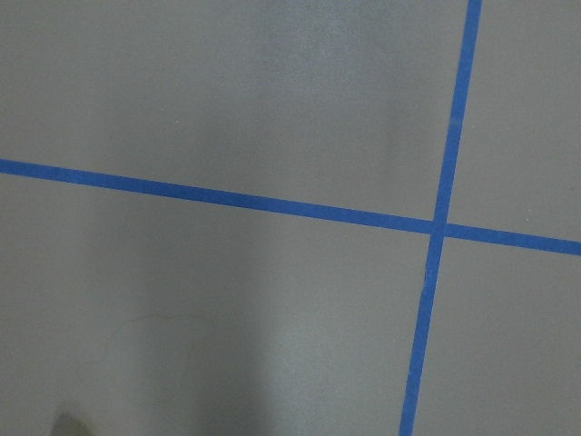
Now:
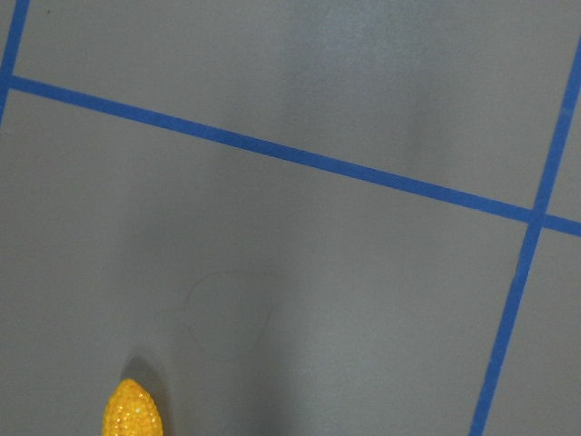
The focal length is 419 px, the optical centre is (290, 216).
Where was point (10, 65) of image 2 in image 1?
out of view
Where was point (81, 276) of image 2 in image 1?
out of view
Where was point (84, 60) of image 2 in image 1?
out of view
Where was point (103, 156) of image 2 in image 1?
out of view
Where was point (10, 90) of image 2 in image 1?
out of view
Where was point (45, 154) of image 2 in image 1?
out of view
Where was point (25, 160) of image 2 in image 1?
out of view
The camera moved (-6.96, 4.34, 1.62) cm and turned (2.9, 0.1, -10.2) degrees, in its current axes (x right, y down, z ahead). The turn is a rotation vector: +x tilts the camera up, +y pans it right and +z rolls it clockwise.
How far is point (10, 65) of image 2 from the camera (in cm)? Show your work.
In image 1: out of view, so can't triangulate
Depth by eye ≈ 30.5 cm
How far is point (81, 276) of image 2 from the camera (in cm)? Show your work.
In image 1: out of view, so can't triangulate
Depth by eye ≈ 30.0 cm
